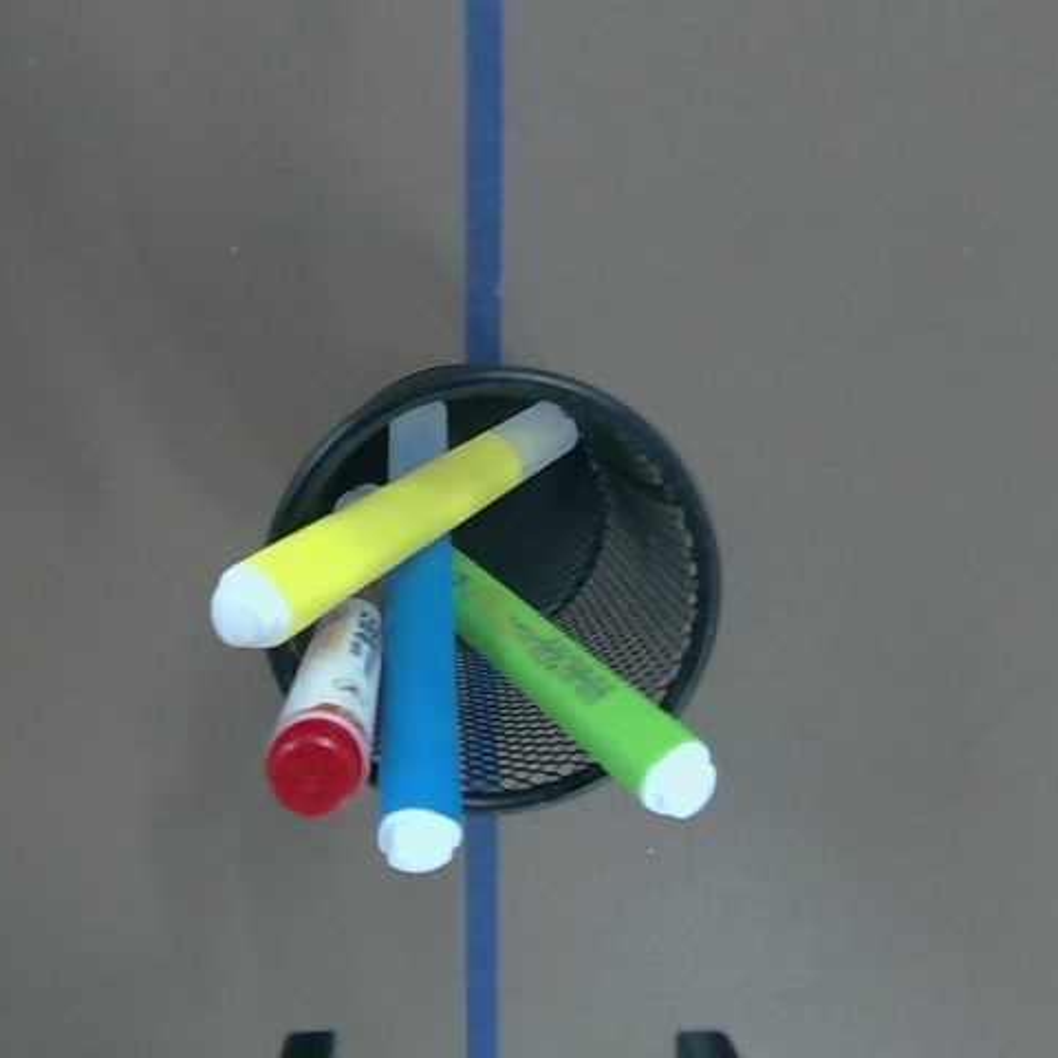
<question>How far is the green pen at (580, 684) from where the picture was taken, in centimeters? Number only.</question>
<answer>20.2</answer>
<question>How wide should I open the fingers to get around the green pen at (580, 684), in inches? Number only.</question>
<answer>0.6</answer>
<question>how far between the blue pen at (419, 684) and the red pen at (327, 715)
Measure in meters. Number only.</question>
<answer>0.045</answer>
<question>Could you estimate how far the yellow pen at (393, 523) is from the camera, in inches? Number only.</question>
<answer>8.0</answer>
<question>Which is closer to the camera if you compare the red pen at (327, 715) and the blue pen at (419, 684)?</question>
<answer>red pen</answer>
